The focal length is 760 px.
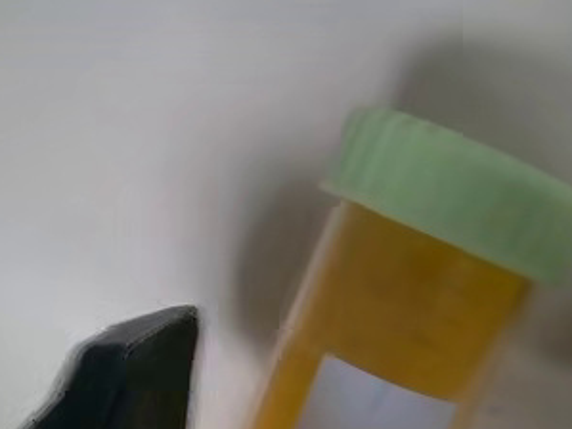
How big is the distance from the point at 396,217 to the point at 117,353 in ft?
0.120

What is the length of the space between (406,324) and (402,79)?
0.133 ft

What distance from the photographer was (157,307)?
0.127 metres

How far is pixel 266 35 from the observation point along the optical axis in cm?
12.2

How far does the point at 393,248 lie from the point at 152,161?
5.1 cm

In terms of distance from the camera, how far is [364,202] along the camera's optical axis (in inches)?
3.74

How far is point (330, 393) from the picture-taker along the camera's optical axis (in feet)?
0.305

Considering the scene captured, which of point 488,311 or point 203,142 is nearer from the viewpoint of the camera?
point 488,311

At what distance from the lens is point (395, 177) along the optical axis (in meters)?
0.092

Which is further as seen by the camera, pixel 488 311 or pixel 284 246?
pixel 284 246

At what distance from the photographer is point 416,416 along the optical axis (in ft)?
0.305

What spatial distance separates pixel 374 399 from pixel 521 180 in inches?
1.26

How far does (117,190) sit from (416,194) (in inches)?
2.29

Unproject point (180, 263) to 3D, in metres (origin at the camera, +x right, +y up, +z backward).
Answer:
(-0.017, -0.008, -0.125)

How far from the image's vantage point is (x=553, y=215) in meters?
0.088

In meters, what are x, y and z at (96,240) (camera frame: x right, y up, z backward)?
(-0.032, -0.004, -0.130)

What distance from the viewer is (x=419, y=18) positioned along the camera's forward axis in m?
0.115

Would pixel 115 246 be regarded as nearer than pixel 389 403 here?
No

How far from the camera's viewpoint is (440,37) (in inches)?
4.48

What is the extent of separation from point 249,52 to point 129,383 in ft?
0.203

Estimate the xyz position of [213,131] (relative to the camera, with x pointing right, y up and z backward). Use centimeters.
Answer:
(-1.1, 1.3, -12.5)
